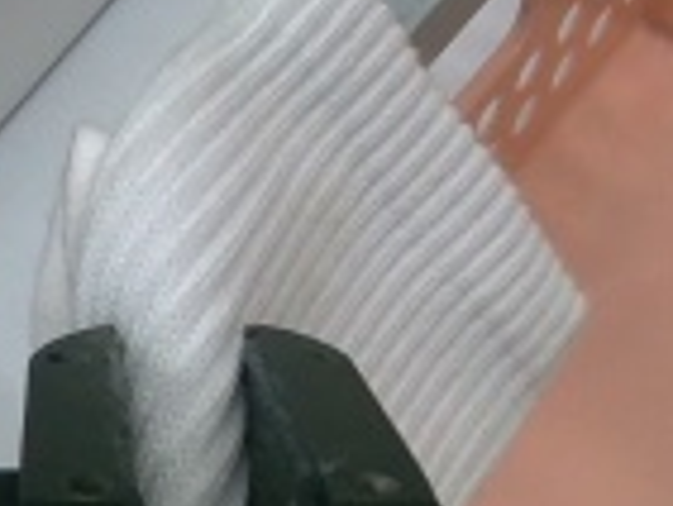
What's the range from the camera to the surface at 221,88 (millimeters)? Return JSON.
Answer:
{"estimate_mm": 123}
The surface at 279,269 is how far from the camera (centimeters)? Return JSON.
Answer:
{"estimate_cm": 12.0}
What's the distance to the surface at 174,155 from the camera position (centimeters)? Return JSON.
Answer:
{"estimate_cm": 11.5}
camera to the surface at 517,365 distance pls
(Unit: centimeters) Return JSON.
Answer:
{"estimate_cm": 16.6}
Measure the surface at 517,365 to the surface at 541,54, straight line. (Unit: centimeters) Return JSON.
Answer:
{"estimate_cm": 10.2}
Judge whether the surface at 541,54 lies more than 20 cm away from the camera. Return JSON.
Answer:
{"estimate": true}
